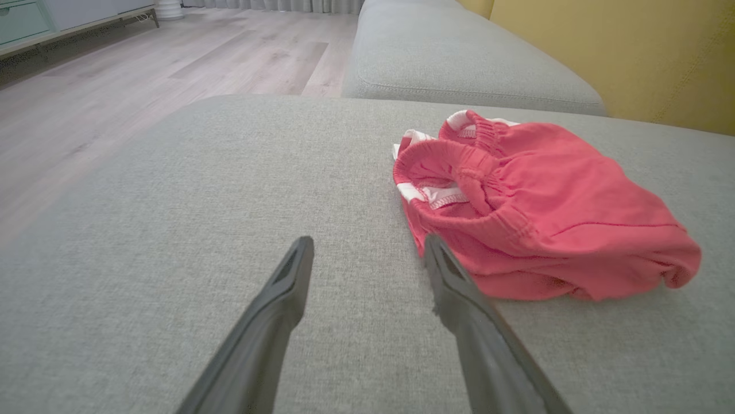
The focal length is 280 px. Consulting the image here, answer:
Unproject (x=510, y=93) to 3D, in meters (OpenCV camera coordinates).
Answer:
(0.279, -0.244, 0.538)

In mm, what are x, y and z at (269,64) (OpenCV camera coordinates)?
(-580, -923, 1652)

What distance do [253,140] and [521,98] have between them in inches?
20.12

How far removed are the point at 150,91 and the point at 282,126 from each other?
4.700 feet

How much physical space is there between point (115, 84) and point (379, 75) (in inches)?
60.35

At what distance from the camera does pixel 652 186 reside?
0.24m

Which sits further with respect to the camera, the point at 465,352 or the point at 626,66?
the point at 626,66

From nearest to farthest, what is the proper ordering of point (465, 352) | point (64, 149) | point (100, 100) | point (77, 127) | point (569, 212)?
1. point (465, 352)
2. point (569, 212)
3. point (64, 149)
4. point (77, 127)
5. point (100, 100)

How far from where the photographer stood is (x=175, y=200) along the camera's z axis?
0.702 feet

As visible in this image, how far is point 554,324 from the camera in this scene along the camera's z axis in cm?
15.2

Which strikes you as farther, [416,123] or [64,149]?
[64,149]

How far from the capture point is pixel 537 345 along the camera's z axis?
0.14 metres

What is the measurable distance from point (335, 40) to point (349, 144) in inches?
91.75

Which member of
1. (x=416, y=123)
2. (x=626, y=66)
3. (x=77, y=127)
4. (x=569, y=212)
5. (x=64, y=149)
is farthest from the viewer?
(x=77, y=127)

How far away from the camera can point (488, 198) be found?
164 millimetres

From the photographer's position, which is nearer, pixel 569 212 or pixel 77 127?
pixel 569 212

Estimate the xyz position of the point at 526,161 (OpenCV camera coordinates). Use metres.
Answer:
(0.104, -0.038, 0.181)

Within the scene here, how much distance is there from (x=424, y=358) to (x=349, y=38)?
2607 millimetres

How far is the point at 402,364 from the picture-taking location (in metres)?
0.14

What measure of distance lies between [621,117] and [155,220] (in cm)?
82.4

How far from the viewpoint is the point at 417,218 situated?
18.2 cm

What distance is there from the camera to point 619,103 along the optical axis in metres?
0.58

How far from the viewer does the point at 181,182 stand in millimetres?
230
